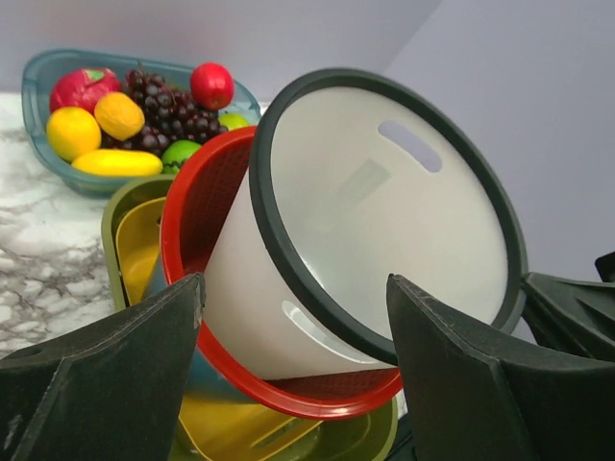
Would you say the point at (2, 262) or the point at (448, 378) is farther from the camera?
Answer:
The point at (2, 262).
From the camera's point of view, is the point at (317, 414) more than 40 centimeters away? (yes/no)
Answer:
No.
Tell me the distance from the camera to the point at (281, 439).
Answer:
It's about 43.3 centimeters away.
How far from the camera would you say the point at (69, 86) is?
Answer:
Roughly 53.3 centimeters.
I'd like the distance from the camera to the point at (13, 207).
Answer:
About 49.8 centimeters from the camera.
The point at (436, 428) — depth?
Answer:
Depth: 9.1 centimeters.
